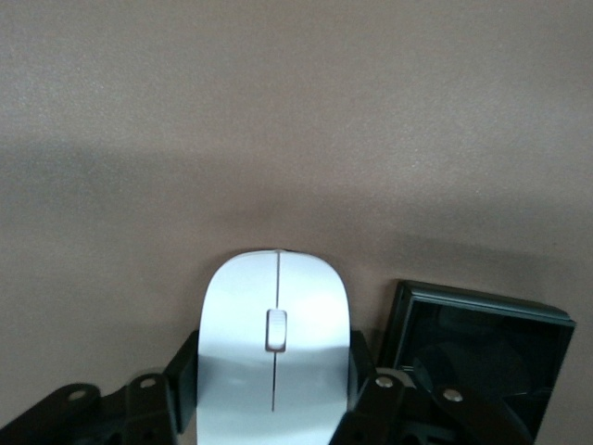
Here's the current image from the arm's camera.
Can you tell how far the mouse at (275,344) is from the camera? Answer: 5 in.
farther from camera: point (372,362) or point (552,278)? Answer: Point (552,278).
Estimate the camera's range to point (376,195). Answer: 6 in.
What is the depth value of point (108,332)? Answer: 6 in.
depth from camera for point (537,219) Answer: 6 in.
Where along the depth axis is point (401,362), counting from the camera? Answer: 6 in.
